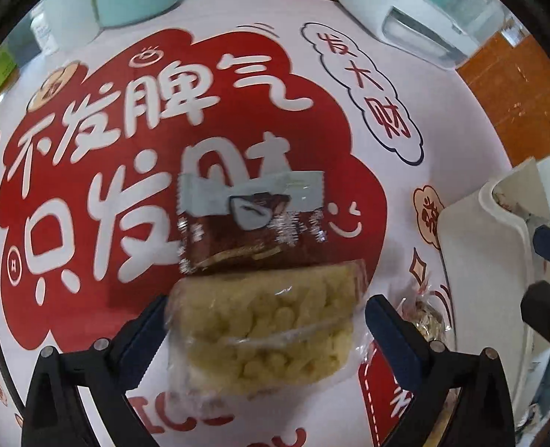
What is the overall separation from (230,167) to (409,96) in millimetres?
228

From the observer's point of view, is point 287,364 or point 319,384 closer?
point 287,364

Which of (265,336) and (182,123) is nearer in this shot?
(265,336)

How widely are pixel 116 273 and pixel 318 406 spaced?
0.146m

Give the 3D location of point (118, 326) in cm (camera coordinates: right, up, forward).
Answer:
(-8.7, -5.7, 9.6)

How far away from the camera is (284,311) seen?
0.299 feet

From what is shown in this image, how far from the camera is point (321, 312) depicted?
0.095 m

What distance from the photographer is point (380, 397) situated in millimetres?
116

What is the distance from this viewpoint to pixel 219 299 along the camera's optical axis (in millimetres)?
86

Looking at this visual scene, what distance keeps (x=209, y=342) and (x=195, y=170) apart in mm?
94

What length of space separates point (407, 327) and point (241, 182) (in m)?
0.114

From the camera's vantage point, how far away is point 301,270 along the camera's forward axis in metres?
0.102

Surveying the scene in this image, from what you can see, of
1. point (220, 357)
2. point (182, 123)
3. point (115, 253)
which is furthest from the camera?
point (182, 123)

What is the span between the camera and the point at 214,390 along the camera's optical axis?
0.077m

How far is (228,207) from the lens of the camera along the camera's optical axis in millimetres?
109

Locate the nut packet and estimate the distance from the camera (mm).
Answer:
(424, 314), 111 mm

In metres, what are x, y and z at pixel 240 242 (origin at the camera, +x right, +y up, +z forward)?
(-0.017, -0.009, 0.108)

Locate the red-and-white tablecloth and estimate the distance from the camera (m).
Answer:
(232,92), 0.147 m

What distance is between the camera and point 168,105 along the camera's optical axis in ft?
0.439
